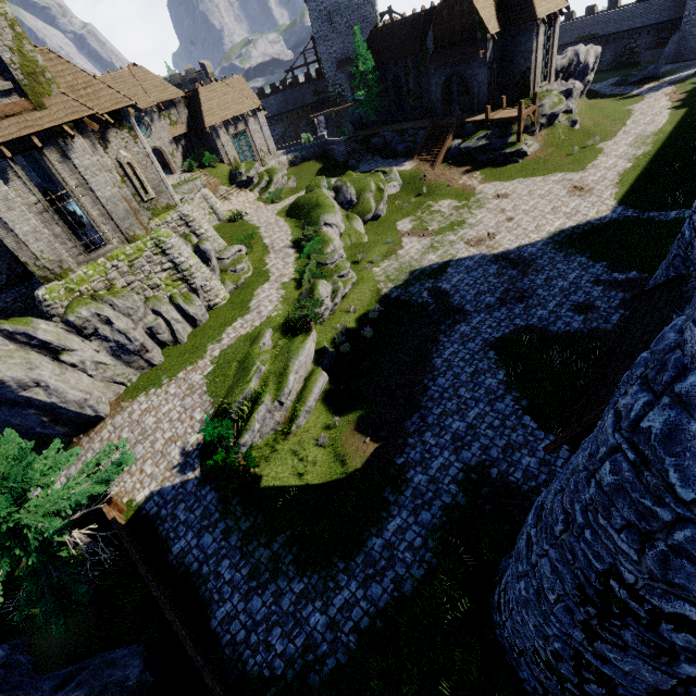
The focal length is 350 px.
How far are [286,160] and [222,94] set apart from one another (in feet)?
31.8

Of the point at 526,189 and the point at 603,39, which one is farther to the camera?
the point at 603,39

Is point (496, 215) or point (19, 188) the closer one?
point (19, 188)

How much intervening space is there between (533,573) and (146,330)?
2009 cm

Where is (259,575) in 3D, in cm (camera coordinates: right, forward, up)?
(-299, 1174, -769)

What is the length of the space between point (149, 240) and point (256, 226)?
459 inches

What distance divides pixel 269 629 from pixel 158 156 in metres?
47.8

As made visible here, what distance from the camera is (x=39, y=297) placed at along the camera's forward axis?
1681 cm

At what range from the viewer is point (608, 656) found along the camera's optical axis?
487cm

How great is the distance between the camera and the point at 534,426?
13.5 m

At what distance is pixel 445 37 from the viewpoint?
33062mm

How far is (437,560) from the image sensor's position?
36.0 ft

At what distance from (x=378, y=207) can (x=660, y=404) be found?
30816mm

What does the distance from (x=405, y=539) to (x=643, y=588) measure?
882 cm

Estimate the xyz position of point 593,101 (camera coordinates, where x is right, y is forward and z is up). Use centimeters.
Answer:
(2898, 4112, 2911)

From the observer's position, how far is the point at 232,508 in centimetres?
1303

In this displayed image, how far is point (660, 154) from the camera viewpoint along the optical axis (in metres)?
27.1

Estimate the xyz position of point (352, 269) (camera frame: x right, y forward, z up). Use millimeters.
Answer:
(346, 24609, 5576)

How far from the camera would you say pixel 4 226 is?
15602mm

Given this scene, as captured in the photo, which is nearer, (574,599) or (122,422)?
(574,599)

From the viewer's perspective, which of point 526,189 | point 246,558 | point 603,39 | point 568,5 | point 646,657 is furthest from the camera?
point 603,39

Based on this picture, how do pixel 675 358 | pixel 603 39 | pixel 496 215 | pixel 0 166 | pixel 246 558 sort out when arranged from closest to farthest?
pixel 675 358, pixel 246 558, pixel 0 166, pixel 496 215, pixel 603 39

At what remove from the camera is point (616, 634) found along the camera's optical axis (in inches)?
183
